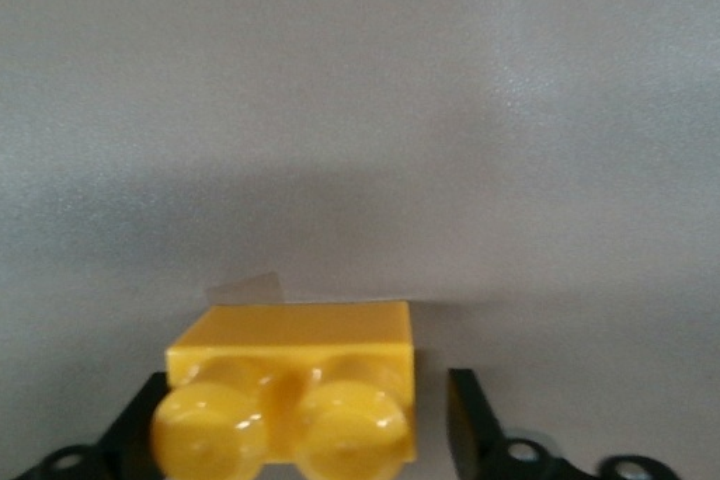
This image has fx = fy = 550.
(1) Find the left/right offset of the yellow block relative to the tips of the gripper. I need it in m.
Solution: 0.001 meters left
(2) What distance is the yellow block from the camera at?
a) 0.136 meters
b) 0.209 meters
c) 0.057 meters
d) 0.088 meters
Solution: a
